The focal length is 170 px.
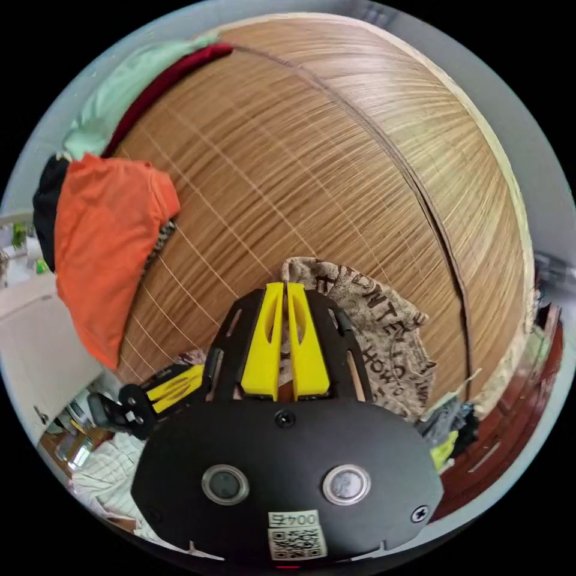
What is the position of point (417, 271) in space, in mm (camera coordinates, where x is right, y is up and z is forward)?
(193, 33, 209)

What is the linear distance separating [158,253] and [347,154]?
287 millimetres

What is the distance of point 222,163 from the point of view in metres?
0.165

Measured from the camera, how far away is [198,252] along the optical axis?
19.2 centimetres

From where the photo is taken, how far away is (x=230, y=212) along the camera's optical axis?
0.598 ft

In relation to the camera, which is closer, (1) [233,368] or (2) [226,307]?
(1) [233,368]

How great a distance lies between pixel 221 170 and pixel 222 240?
0.092m

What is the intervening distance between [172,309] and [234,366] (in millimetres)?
204

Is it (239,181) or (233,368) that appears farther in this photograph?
(239,181)

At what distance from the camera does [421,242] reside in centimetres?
19.9

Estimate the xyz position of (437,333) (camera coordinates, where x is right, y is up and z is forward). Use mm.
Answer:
(281, -76, 238)

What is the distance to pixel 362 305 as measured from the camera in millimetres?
205

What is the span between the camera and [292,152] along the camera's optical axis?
165 mm

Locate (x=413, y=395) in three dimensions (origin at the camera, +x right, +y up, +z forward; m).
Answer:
(0.276, -0.229, 0.271)

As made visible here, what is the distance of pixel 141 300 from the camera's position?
20.1 centimetres

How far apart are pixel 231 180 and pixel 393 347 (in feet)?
1.100

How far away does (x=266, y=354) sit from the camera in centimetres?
7.1

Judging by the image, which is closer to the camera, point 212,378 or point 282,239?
point 212,378

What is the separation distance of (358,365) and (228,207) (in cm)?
20.6

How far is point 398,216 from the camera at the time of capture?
18.9 centimetres

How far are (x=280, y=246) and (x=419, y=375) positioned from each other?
1.120ft
